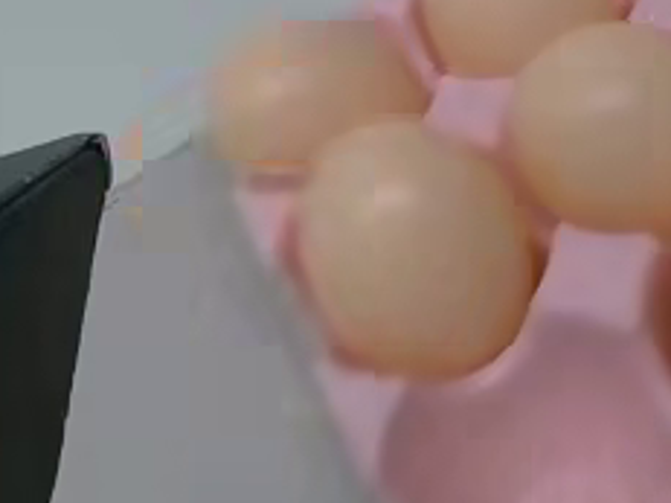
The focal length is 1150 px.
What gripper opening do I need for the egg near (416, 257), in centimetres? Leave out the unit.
4.0
